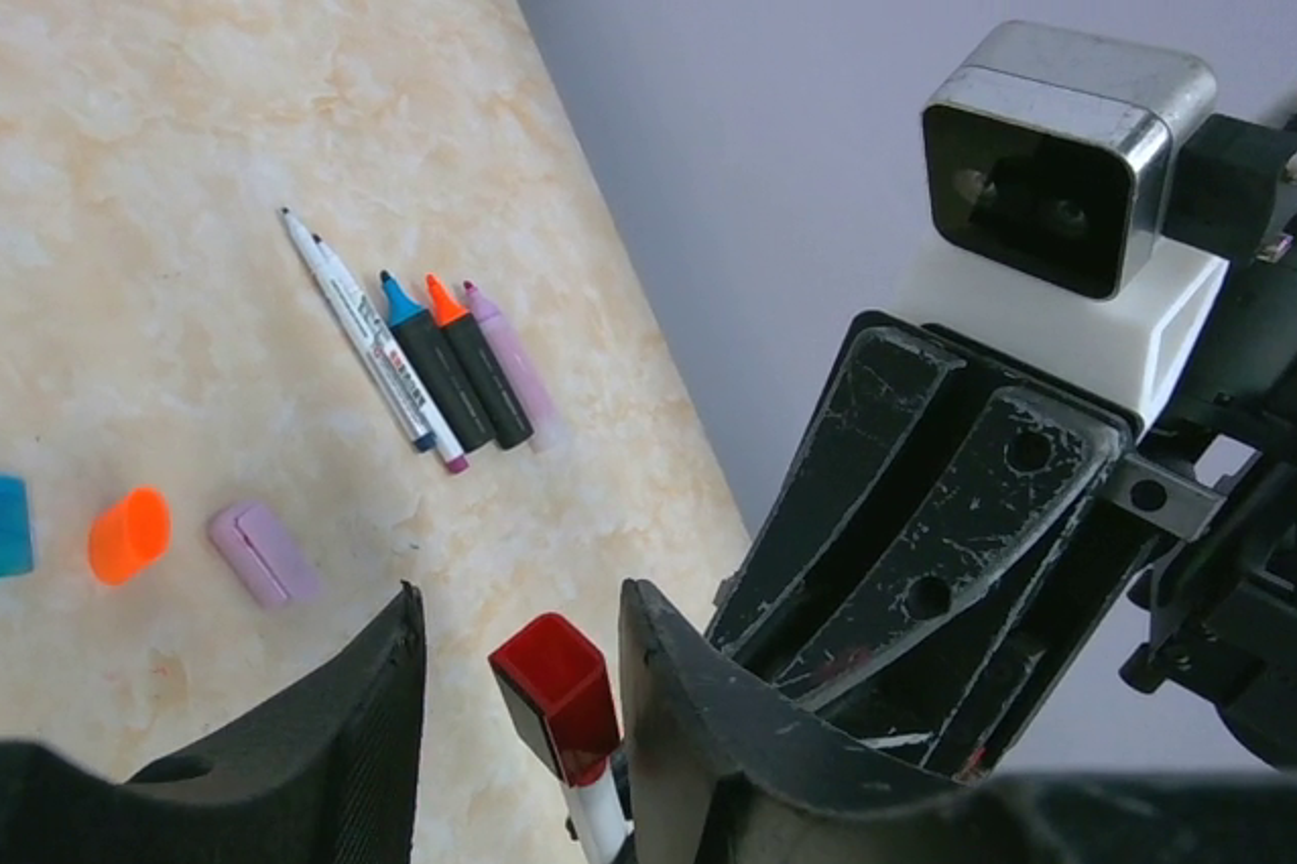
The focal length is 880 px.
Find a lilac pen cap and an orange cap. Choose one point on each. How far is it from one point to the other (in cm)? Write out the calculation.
Lilac pen cap: pixel (246, 533), depth ≈ 32.9 cm
Orange cap: pixel (135, 527), depth ≈ 28.9 cm
Offset across the image ≈ 2.5 cm
Depth offset = 32.9 - 28.9 = 4.0 cm
Distance = √(offset across the image² + depth offset²) = √(2.5² + 4.0²) = 4.7 cm
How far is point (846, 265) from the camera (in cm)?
61.4
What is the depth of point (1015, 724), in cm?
19.1
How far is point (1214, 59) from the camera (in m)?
0.475
